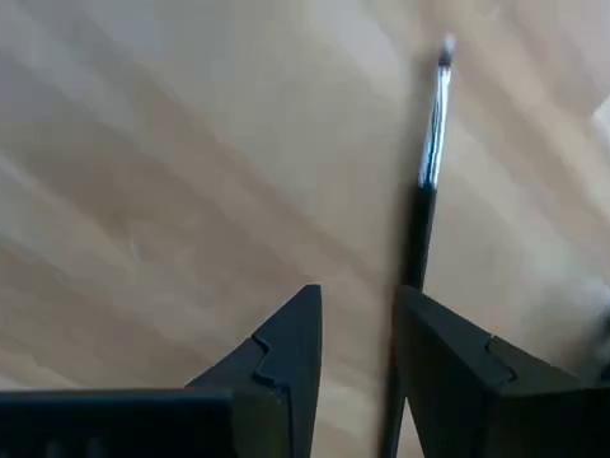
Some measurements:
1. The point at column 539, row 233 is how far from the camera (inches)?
around 5.7 inches
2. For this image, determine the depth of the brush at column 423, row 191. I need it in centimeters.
around 12.7 centimeters
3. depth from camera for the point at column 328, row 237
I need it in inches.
around 4.9 inches
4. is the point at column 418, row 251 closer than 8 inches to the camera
yes
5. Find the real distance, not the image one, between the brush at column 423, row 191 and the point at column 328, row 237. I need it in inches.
around 1.3 inches
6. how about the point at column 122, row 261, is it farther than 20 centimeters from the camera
no
